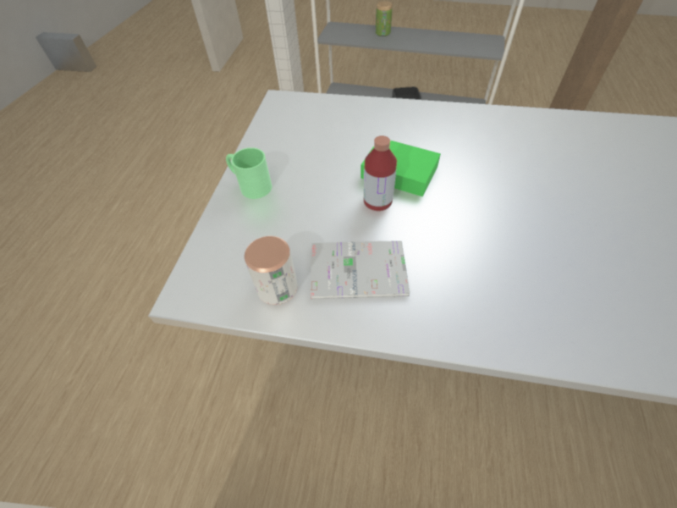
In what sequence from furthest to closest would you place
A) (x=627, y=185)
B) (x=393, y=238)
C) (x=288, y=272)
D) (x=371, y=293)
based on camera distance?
1. (x=627, y=185)
2. (x=393, y=238)
3. (x=371, y=293)
4. (x=288, y=272)

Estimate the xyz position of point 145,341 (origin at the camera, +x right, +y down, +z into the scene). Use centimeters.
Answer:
(-72.7, 32.9, 142.9)

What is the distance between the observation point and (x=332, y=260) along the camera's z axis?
72.1cm

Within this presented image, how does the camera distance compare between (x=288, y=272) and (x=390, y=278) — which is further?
(x=390, y=278)

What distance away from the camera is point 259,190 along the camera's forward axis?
82.5 centimetres

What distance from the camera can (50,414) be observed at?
4.199 feet

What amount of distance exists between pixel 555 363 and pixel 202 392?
111.8 centimetres

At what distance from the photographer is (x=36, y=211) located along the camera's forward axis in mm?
1867

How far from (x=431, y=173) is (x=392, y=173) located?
0.125m

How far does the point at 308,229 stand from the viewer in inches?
30.79

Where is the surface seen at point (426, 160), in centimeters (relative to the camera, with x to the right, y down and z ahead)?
(19.5, -20.6, 83.9)

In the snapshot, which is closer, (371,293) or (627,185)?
(371,293)

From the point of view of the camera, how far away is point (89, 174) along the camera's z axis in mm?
2019

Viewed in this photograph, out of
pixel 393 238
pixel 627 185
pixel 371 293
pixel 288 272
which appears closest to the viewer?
pixel 288 272

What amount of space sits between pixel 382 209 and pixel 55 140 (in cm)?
230.6

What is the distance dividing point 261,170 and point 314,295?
300mm

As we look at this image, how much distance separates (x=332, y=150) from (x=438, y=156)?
25.6 centimetres

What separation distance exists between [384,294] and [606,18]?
1.739 metres

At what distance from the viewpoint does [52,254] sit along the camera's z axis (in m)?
1.699

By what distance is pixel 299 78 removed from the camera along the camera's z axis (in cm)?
220.1

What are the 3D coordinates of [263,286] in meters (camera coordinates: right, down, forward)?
(-0.124, 0.054, 0.628)

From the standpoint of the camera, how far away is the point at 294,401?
4.195ft

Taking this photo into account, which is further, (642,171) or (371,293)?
(642,171)
